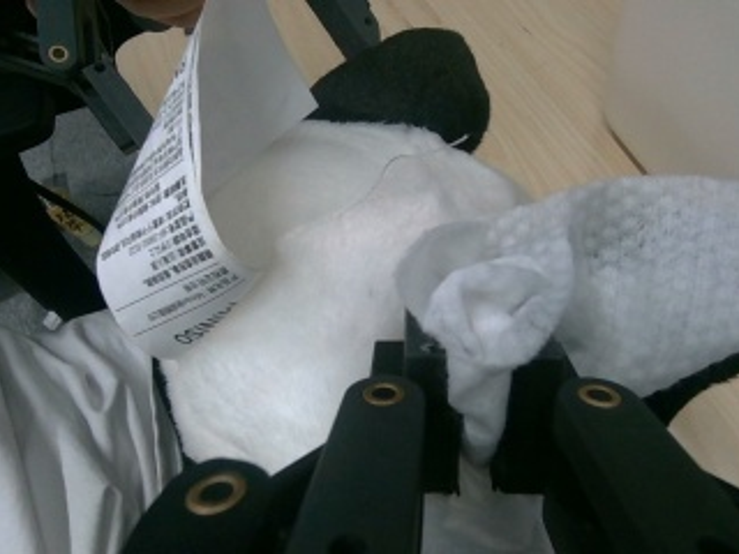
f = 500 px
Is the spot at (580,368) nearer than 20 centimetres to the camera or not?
yes
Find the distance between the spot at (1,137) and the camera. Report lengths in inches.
Depth: 16.0 inches.
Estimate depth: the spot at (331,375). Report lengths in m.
Around 0.119 metres.
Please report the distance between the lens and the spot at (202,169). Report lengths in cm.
The depth is 12.6 centimetres.
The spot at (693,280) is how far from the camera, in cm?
About 8.5 centimetres from the camera.
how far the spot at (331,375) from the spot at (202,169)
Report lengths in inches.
Roughly 2.3 inches.
